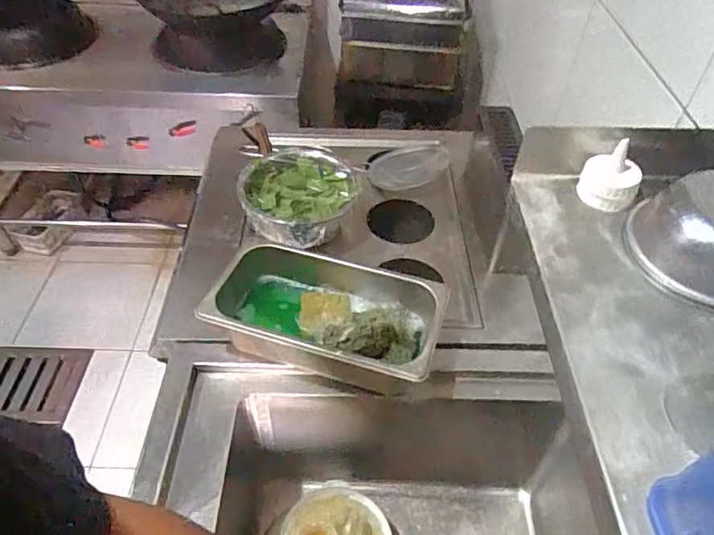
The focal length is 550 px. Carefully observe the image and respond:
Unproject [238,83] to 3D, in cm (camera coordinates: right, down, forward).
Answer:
(-30.9, -47.9, 143.5)

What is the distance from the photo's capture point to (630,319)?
0.369m

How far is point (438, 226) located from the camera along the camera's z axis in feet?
3.382

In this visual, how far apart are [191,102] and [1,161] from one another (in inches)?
21.67

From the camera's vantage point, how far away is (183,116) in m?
1.457

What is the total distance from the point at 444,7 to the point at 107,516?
54.64 inches

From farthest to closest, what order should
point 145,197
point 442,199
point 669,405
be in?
point 145,197, point 442,199, point 669,405

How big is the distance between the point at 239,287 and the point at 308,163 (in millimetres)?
282

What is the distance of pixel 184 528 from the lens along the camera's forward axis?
46.6 centimetres

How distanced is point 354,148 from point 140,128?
0.656 meters

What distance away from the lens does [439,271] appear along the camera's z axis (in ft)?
3.158

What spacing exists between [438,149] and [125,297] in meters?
1.312

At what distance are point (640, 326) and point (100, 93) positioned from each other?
4.630ft

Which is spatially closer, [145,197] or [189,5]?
[189,5]

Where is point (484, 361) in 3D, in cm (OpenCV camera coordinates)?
(19.1, 14.2, 82.4)

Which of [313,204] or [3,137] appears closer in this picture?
[313,204]

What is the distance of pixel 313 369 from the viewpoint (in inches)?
31.24

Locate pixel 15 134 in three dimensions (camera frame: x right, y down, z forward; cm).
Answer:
(-88.7, -34.6, 142.8)

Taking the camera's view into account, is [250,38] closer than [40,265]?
Yes

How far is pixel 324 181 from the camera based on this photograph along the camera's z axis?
3.178 feet

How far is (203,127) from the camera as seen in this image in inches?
58.43

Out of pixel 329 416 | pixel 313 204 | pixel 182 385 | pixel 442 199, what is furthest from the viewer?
pixel 442 199

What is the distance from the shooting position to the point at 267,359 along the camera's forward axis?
2.629 feet
